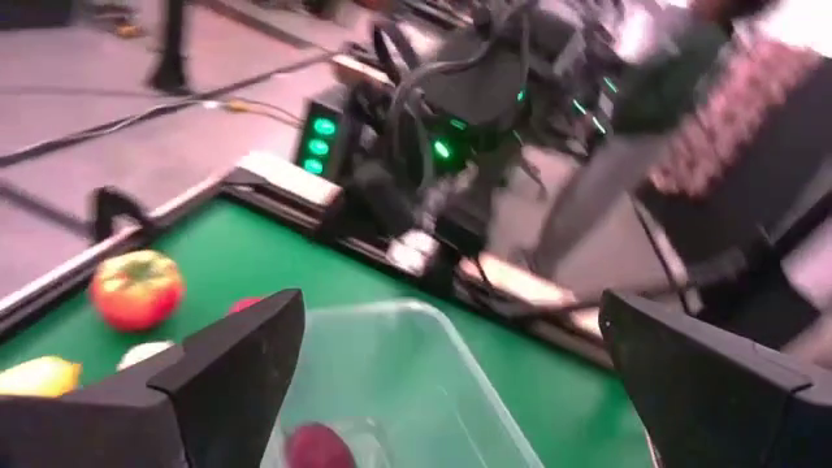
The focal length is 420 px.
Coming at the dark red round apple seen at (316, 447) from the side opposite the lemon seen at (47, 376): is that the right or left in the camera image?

right

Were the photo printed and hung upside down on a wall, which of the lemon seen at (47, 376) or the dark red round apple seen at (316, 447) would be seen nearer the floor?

the lemon

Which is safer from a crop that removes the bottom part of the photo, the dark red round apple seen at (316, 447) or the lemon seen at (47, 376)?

the lemon

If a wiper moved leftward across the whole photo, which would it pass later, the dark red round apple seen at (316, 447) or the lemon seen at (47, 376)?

the lemon

